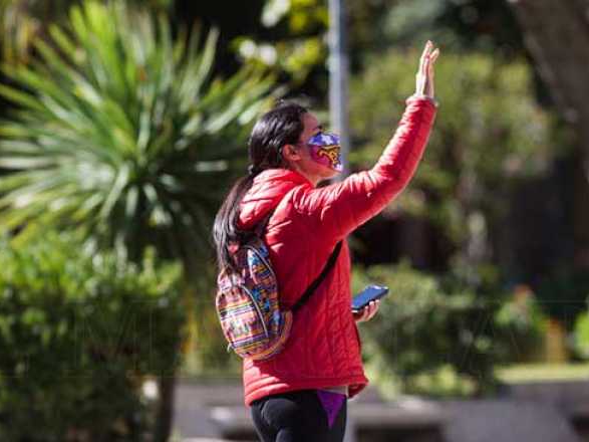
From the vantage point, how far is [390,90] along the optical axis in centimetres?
5029

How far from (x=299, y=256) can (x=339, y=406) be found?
45 centimetres

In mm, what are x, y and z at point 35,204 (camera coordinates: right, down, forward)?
(-1636, -105, 20582)

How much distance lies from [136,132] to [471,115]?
3176 cm

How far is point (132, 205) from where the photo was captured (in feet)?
65.3

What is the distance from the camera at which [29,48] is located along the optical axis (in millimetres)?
34243

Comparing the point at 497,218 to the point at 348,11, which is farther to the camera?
the point at 497,218

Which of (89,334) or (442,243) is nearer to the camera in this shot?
(89,334)

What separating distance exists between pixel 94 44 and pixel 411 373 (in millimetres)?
6212

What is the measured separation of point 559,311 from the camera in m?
25.9

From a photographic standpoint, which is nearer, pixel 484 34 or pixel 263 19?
pixel 263 19

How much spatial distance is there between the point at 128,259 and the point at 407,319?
6.08 metres

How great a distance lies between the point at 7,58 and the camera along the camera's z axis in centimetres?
3144

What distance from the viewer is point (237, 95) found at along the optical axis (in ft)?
69.6

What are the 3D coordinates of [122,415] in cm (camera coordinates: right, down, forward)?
(-96, 108, 1817)

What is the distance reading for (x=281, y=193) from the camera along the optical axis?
9129mm

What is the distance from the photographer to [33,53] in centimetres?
3578

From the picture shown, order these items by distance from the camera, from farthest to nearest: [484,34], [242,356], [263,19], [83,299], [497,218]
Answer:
[497,218], [484,34], [263,19], [83,299], [242,356]

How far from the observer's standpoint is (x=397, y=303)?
26.3 m

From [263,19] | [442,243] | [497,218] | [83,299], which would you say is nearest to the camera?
[83,299]

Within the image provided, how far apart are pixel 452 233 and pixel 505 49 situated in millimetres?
11323

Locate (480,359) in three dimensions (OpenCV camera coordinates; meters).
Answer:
(1.45, 1.08, 25.33)

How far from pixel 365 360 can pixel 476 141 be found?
81.6 ft
